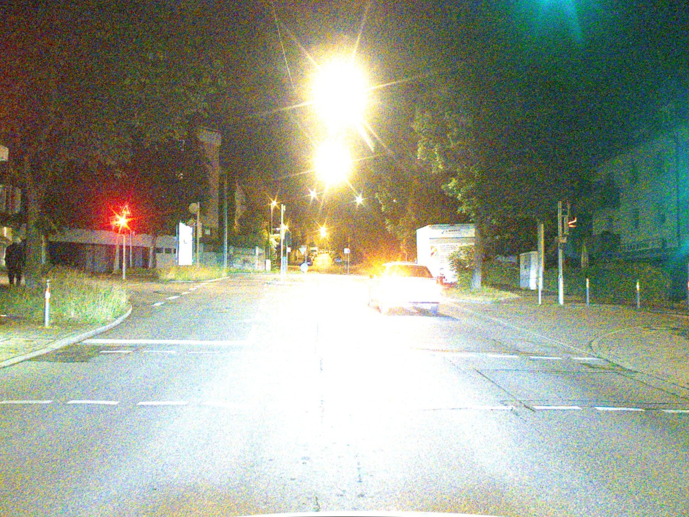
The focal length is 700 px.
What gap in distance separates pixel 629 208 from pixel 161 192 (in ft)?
100

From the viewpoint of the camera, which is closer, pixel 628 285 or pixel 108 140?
pixel 108 140

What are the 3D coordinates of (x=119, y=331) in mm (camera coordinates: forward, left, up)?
(14272, 4632, -1435)

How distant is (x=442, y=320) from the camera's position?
18.3 meters

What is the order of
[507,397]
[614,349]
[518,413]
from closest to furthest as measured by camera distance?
[518,413], [507,397], [614,349]

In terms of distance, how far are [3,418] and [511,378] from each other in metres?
6.05

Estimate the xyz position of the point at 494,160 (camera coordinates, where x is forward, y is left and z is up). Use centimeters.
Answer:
(2842, -611, 380)

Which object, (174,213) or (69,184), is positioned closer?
(69,184)

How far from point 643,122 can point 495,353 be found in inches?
1530

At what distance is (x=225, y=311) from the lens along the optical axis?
64.8ft

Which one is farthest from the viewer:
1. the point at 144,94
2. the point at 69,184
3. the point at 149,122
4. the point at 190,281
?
the point at 69,184

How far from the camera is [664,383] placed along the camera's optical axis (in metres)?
9.09

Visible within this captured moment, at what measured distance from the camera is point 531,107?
28.6 metres

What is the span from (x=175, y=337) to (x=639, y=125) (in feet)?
133

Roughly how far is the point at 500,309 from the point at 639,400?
14.0 m

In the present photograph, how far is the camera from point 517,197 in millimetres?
27383

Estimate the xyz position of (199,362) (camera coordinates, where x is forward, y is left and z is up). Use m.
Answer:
(10.22, 2.13, -1.46)

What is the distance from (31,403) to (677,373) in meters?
8.20

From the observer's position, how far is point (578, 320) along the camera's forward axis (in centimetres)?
1751

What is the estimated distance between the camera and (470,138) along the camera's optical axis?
25.4 m

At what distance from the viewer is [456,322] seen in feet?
57.7

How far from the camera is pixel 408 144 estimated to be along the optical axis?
42.9 m

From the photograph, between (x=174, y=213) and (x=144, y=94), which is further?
(x=174, y=213)
